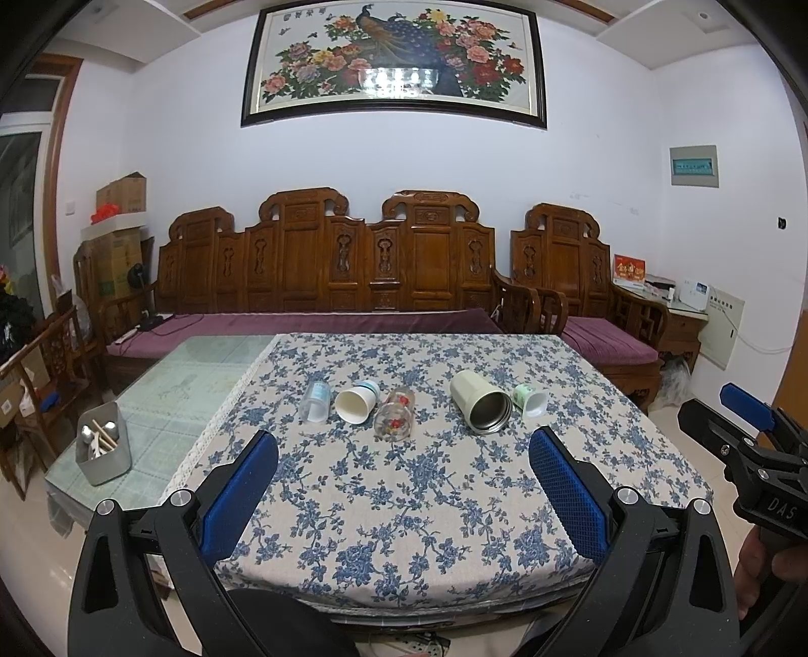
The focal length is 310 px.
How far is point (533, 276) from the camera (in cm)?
164.7
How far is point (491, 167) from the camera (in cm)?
150.5
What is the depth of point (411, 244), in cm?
160.4
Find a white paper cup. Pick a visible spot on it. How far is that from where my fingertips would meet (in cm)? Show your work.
Where the fingertips would meet: pixel (402, 424), depth ≈ 13.1 cm
White paper cup: pixel (354, 402), depth ≈ 57.8 cm
Forward = object depth - fingertip depth = 57.8 - 13.1 = 44.7 cm
Right of the fingertips ≈ -9.1 cm
Down from the fingertips ≈ 7.8 cm
Distance = √(forward² + right² + down²) = √(44.7² + (-9.1)² + 7.8²) = 46.3 cm
